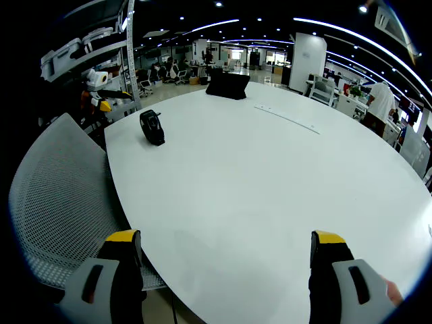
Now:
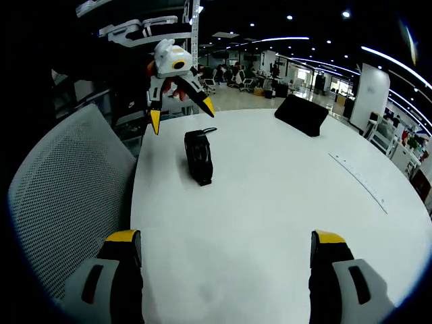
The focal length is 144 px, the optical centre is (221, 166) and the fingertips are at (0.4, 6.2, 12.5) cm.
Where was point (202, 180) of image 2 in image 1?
[158, 142]
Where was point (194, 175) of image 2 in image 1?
[151, 141]
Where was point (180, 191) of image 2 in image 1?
[142, 155]
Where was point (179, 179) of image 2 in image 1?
[142, 148]
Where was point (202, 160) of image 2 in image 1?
[155, 127]
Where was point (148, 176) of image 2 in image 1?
[117, 150]
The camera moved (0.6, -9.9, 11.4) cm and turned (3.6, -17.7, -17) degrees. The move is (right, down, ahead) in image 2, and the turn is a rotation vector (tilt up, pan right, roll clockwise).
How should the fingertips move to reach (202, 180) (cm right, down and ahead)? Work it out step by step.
Same point in image 1: (158, 142)
Lens distortion: too large to triangulate
Depth: about 28.1 cm
Right of the camera: about -3.7 cm
Down from the camera: about 2.9 cm
From the fingertips = (right, down, depth) - fingertips = (-3.7, 2.9, 28.1) - (0.4, 6.2, 12.5) = (-4.1, -3.3, 15.6) cm
Between the fingers? no
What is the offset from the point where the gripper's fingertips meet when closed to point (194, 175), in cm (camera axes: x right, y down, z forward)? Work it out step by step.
Same point in image 1: (151, 141)
Lens distortion: too large to triangulate
Depth: about 28.3 cm
Right of the camera: about -5.4 cm
Down from the camera: about 1.9 cm
From the fingertips = (right, down, depth) - fingertips = (-5.4, 1.9, 28.3) - (0.4, 6.2, 12.5) = (-5.8, -4.3, 15.8) cm
Between the fingers? no
